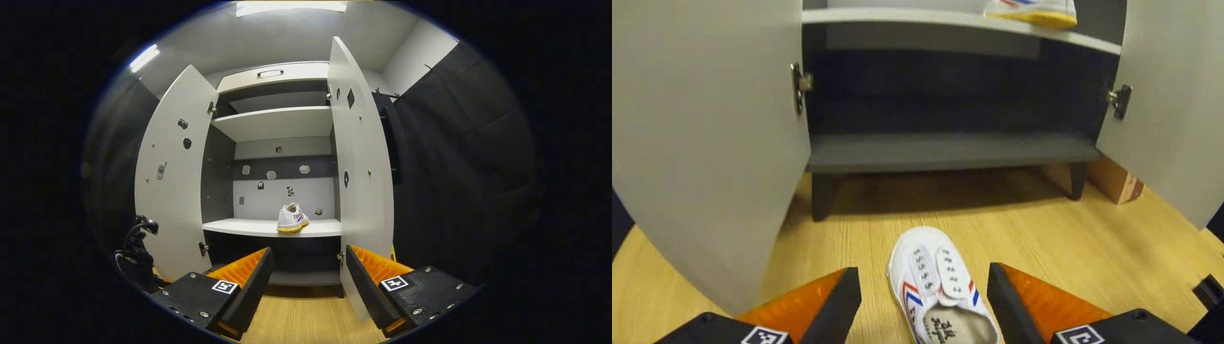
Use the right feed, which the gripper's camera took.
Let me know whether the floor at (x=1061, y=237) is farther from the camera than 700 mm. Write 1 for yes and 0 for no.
0
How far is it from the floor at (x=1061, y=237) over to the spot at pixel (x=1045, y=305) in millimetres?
320 mm
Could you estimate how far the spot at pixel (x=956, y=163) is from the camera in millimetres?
351 mm
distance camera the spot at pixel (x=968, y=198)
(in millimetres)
450 mm
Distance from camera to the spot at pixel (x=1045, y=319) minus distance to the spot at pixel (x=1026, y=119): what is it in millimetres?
-389 mm
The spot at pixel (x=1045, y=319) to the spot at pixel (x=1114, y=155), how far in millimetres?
381 mm
